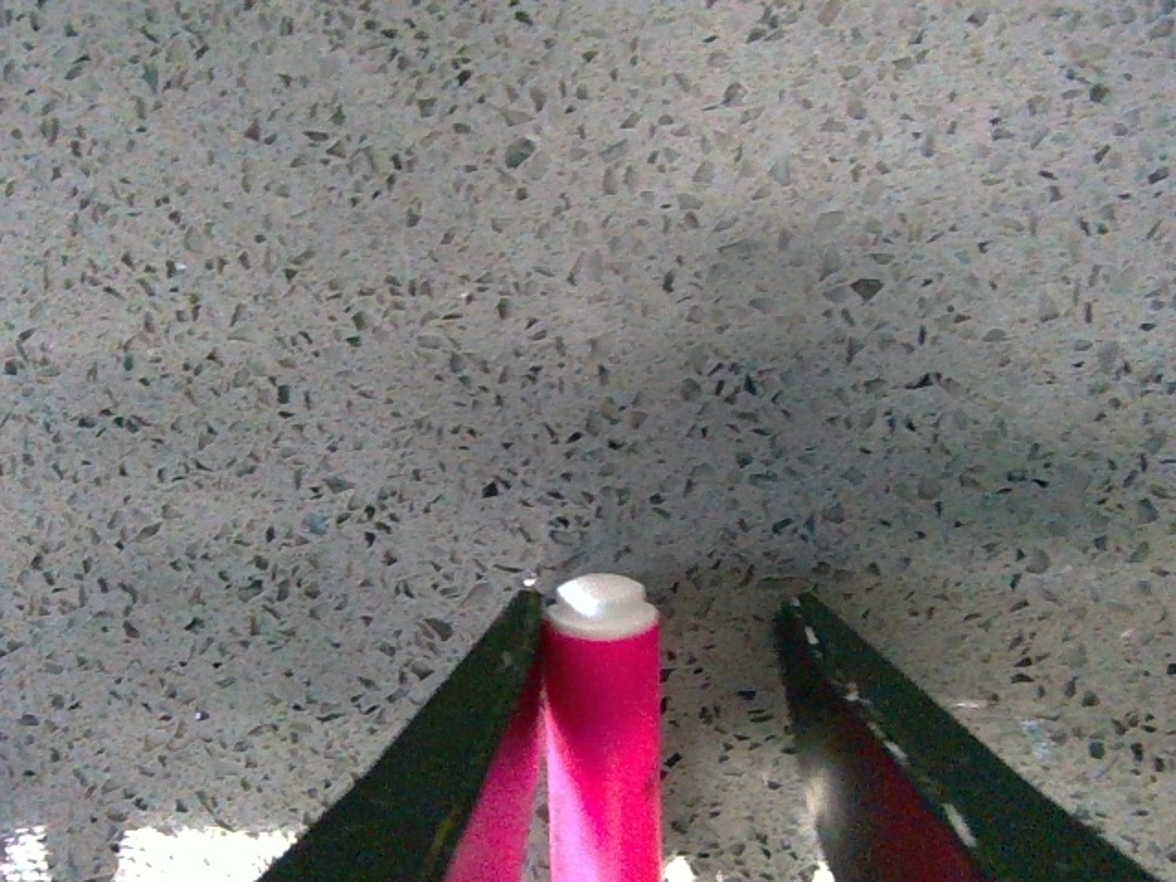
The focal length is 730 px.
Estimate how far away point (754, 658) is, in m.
0.103
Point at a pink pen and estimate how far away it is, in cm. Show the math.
Pixel: (601, 671)
Opposite edges: (547, 729), (659, 728)
Size in pixels = sqrt((659 - 547)^2 + (729 - 728)^2) = 112 px
Real size ≈ 1.4 cm
Distance from the camera = focal length * real size / size in pixels = 730 * 1.4 / 112 = 9.1 cm
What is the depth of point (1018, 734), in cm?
10.1
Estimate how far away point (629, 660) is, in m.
0.090
